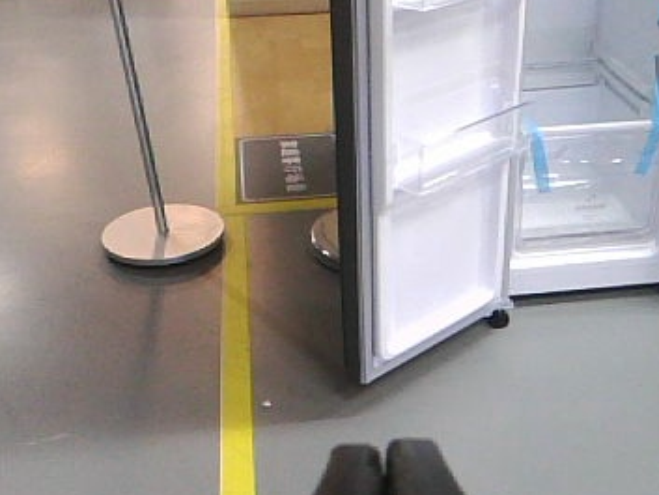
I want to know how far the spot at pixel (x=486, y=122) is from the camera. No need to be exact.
~147 centimeters
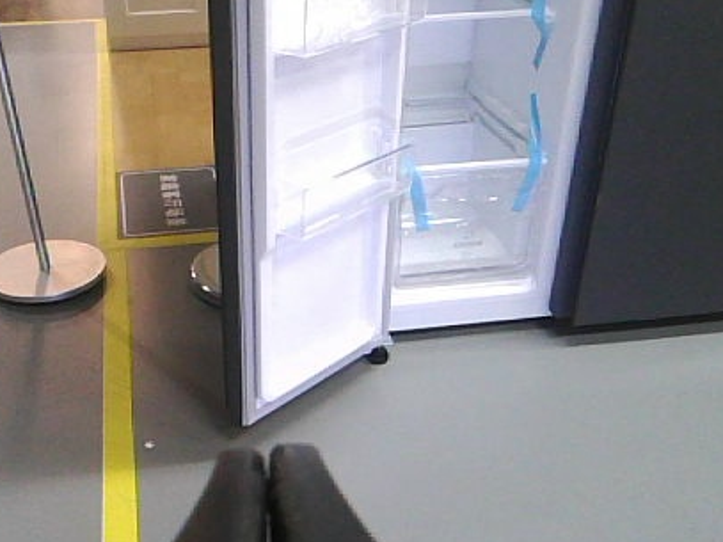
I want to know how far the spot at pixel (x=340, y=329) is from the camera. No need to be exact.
~157 centimeters
